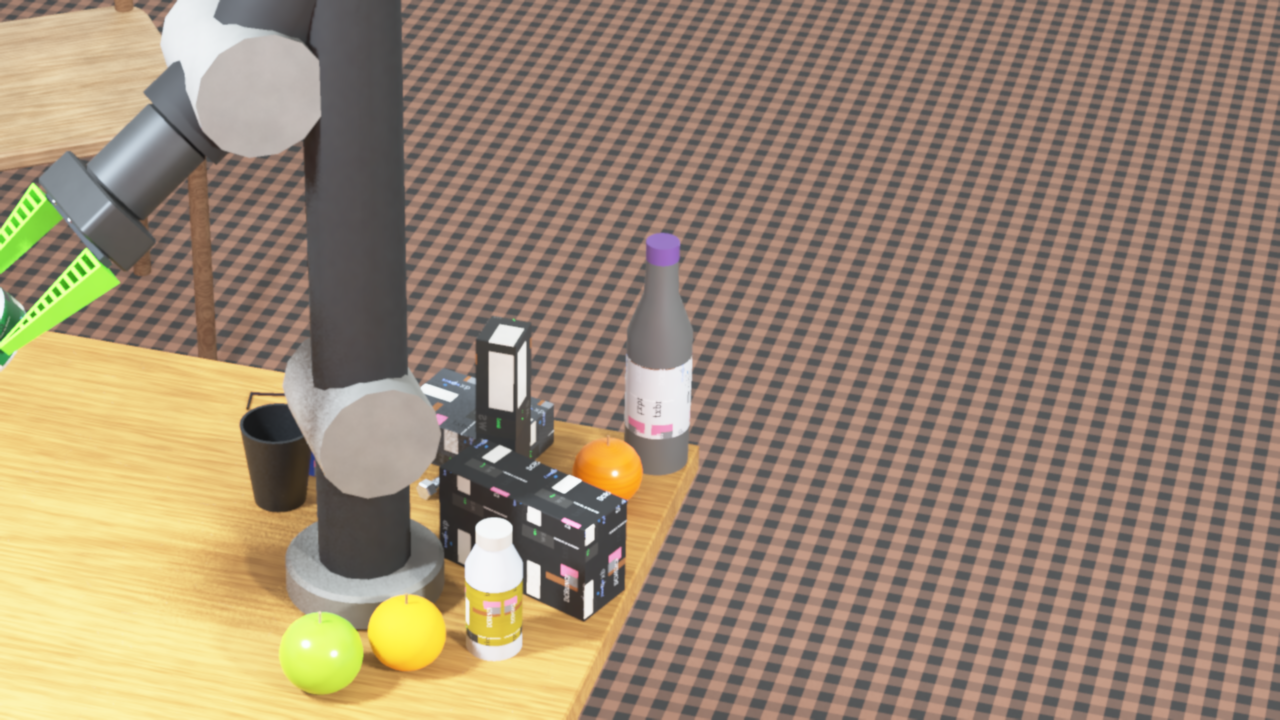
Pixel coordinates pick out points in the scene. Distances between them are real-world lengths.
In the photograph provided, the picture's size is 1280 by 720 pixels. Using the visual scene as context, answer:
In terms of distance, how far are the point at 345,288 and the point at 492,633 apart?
32.4 centimetres

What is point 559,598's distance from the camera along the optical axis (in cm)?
261.3

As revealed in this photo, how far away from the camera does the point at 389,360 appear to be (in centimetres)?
249.2

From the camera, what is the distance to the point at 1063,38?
18.557ft

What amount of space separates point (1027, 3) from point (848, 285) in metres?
1.157

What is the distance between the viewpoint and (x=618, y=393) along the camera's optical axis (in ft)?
14.971

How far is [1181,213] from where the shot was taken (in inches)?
200.34

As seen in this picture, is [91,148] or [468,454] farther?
[91,148]

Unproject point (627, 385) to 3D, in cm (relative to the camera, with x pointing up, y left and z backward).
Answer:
(-2.3, 1.1, -277.6)

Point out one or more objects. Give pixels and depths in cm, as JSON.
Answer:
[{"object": "box", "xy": [504, 384], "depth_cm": 265.9}, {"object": "cup", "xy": [276, 457], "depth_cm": 269.6}]

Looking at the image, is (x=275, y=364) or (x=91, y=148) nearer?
(x=91, y=148)

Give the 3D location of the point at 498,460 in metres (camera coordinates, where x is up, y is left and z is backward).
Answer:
(-0.087, 0.123, -2.645)

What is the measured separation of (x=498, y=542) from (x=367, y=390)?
166mm

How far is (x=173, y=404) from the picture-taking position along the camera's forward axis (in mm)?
2886

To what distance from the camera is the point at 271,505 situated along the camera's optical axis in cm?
273.2

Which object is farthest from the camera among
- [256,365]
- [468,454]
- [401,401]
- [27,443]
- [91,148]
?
[256,365]

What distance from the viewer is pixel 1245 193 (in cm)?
515.5

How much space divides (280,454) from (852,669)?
147.1 cm
